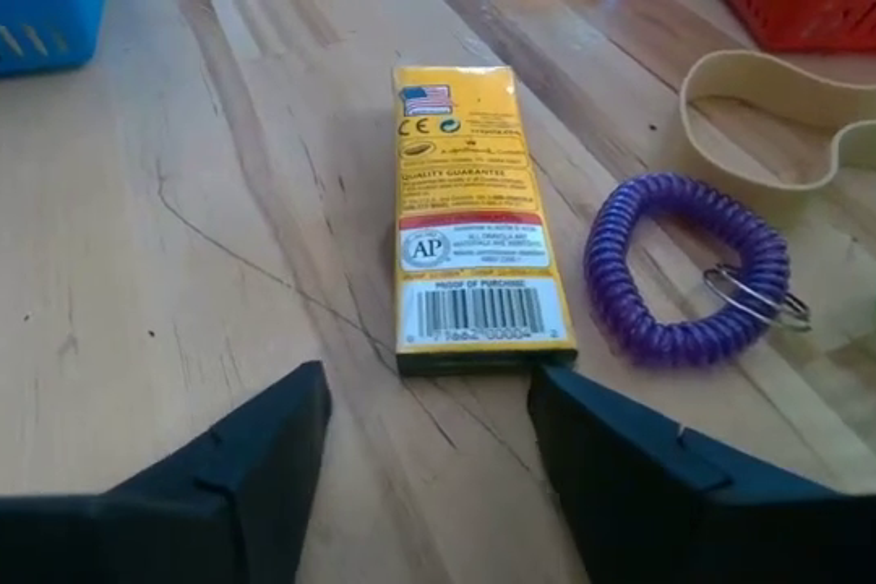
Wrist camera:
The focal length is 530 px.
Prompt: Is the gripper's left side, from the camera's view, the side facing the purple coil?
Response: no

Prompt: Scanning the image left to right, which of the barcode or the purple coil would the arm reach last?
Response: the purple coil

